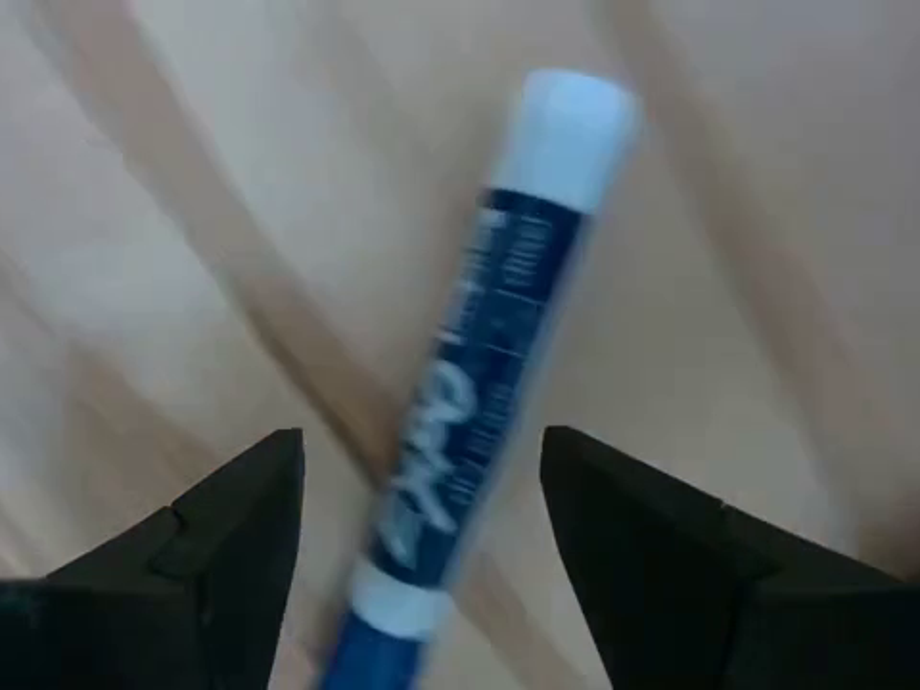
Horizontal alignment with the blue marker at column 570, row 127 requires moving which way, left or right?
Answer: right
